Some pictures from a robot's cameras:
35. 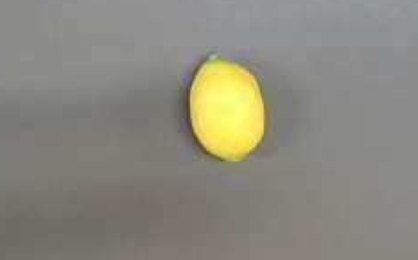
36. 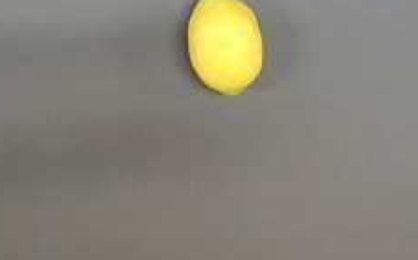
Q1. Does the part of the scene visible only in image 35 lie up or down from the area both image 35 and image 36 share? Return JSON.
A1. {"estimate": "up"}

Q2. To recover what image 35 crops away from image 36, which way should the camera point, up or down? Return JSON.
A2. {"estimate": "down"}

